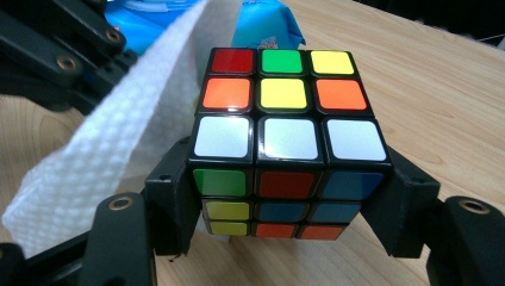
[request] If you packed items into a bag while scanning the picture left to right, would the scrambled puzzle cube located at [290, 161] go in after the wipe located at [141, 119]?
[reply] yes
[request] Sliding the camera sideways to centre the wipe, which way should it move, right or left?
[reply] left
